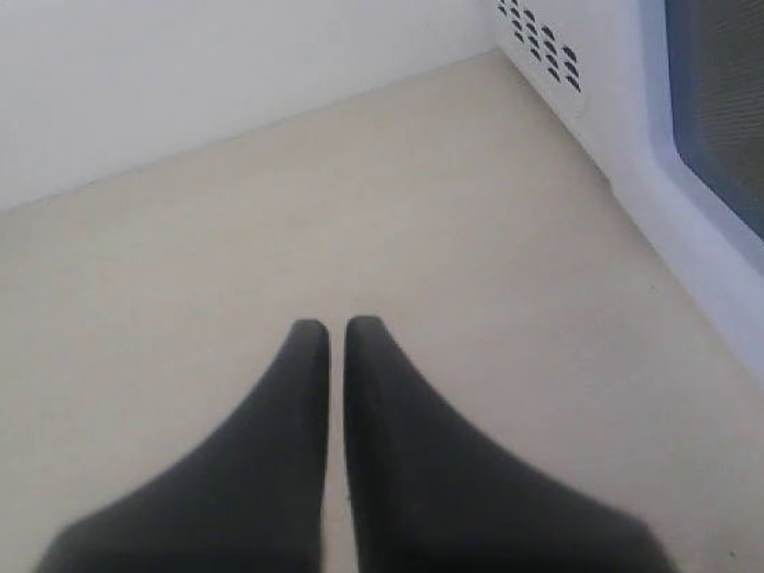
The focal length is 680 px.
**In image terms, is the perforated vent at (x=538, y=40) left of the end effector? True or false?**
False

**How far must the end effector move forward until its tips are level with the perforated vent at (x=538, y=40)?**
About 35.5 centimeters

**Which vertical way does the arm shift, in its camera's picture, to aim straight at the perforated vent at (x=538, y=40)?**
Up

